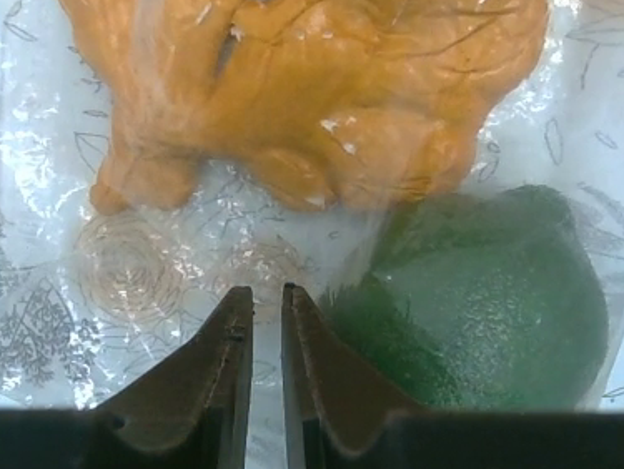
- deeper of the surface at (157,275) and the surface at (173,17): The surface at (157,275).
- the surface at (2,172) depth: 202 mm.
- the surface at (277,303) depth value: 203 mm.
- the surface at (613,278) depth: 191 mm.
